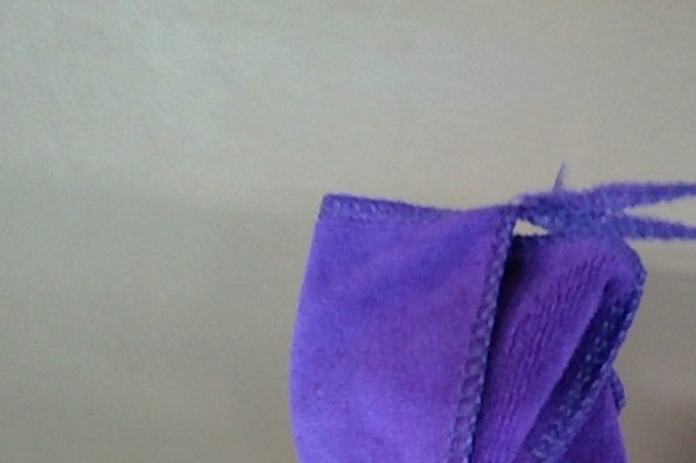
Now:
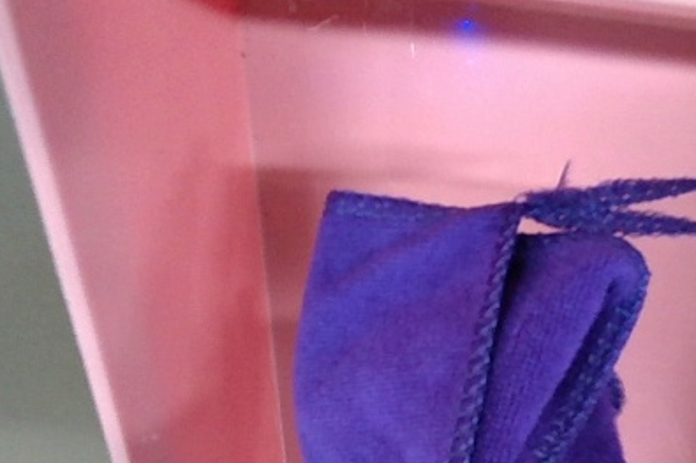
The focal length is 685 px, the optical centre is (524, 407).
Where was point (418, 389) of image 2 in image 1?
moved
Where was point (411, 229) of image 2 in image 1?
moved
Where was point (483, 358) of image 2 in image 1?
moved
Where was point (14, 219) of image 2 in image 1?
out of view
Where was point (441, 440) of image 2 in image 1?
moved
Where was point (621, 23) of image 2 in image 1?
out of view
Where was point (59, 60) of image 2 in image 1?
out of view
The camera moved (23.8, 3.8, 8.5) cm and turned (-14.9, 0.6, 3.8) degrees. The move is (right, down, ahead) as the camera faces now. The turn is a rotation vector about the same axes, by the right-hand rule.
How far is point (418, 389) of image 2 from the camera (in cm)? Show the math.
Match in image 1: it moved, so can't triangulate
Depth ≈ 14.0 cm
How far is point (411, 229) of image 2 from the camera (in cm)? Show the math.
Match in image 1: it moved, so can't triangulate
Depth ≈ 15.9 cm
